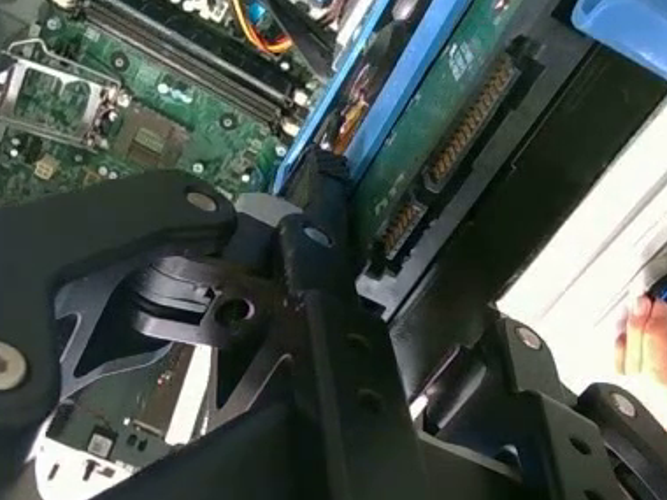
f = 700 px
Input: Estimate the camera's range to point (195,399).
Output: 483mm
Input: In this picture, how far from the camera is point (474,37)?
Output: 129mm
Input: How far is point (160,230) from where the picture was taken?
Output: 97mm
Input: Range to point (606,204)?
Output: 484mm
